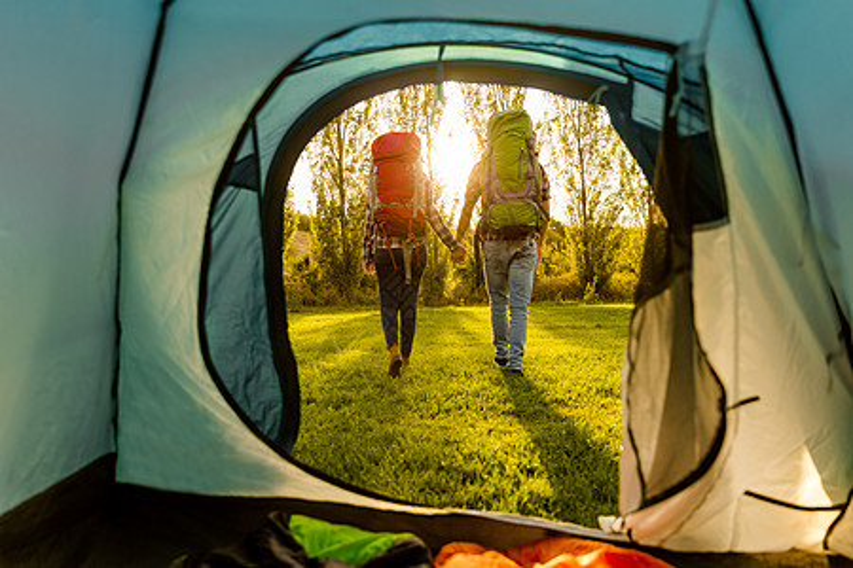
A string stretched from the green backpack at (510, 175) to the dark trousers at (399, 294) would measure four feet.
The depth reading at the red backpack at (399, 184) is fourteen feet.
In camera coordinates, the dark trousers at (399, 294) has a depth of fourteen feet.
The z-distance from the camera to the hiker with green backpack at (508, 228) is fourteen feet.
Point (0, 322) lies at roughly seven feet from the camera.
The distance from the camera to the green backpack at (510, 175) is fourteen feet.
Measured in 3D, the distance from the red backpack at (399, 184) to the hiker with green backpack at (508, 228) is three feet.
